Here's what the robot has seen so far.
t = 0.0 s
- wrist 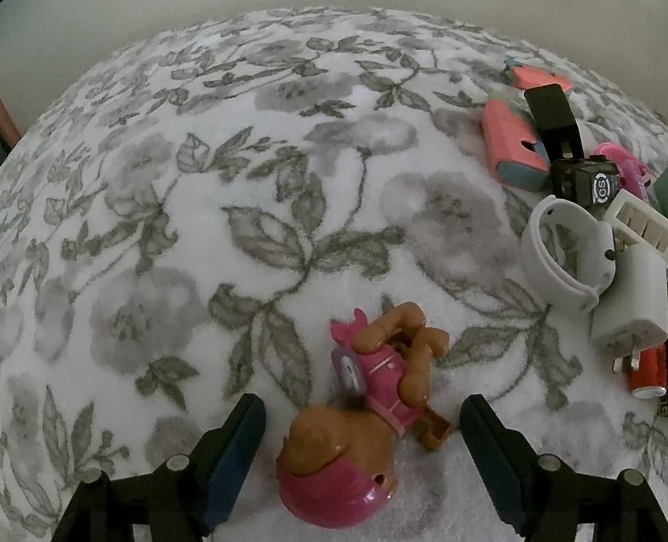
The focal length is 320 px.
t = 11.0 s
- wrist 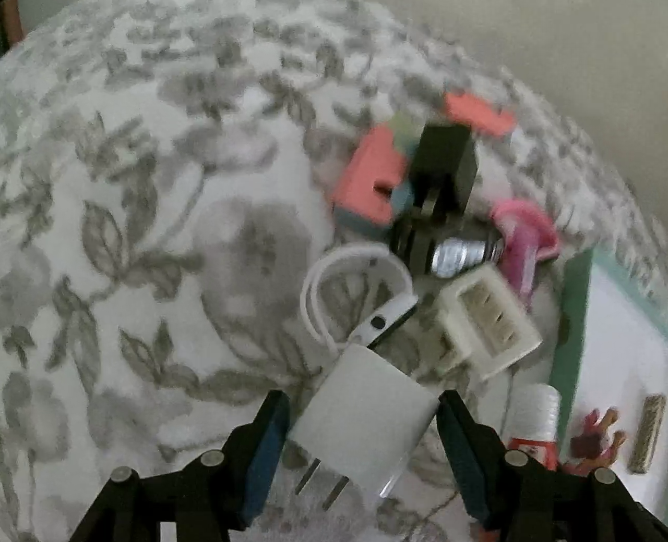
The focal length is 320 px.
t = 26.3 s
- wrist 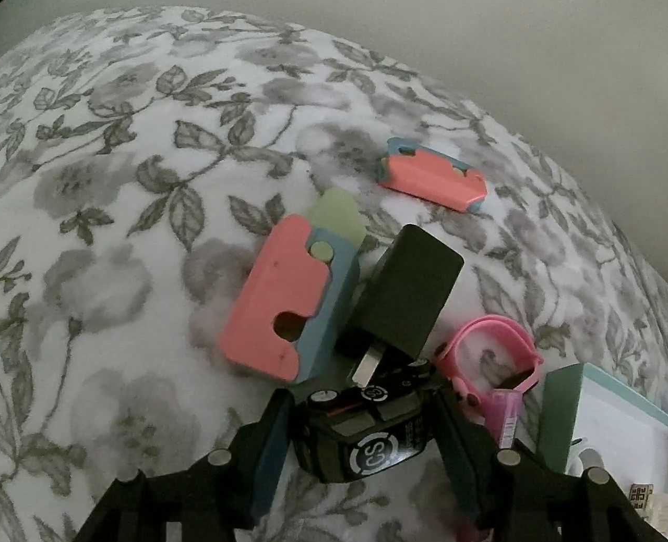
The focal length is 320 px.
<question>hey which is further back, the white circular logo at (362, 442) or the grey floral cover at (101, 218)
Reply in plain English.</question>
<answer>In this photo, of the white circular logo at (362, 442) and the grey floral cover at (101, 218), the more distant one is the grey floral cover.</answer>
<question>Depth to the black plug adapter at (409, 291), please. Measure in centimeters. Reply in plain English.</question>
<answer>In camera coordinates, the black plug adapter at (409, 291) has a depth of 12.0 cm.</answer>
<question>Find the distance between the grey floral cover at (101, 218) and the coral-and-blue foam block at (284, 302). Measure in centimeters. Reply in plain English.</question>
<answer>The real-world distance between the grey floral cover at (101, 218) and the coral-and-blue foam block at (284, 302) is approximately 11.5 cm.</answer>
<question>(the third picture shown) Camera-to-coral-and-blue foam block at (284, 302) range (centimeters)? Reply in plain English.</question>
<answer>The distance from the camera to the coral-and-blue foam block at (284, 302) is 12.5 cm.</answer>
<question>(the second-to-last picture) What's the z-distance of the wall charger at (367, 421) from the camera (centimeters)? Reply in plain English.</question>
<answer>The z-distance from the camera to the wall charger at (367, 421) is 9.8 cm.</answer>
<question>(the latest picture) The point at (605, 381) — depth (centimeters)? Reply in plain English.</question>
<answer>Measured from the camera, the point at (605, 381) is 14.6 cm away.</answer>
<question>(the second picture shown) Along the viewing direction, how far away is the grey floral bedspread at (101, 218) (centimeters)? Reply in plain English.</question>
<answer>The grey floral bedspread at (101, 218) lies at roughly 15.1 cm from the camera.</answer>
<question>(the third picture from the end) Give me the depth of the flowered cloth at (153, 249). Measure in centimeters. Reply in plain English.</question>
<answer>From the lens, the flowered cloth at (153, 249) is about 15.8 cm away.</answer>
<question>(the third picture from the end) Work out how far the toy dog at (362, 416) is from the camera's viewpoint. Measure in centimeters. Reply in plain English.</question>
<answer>The camera is separated from the toy dog at (362, 416) by 9.2 cm.</answer>
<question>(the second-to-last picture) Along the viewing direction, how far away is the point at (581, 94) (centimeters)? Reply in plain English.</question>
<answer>Relative to the camera, the point at (581, 94) sits at a depth of 30.1 cm.</answer>
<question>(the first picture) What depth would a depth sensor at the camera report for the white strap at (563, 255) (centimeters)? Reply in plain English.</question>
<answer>The camera is separated from the white strap at (563, 255) by 14.2 cm.</answer>
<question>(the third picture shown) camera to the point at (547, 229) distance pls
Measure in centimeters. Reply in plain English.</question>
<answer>Seen from the camera, the point at (547, 229) lies at a depth of 22.8 cm.</answer>
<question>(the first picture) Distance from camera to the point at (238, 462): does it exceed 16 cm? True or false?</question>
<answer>false</answer>
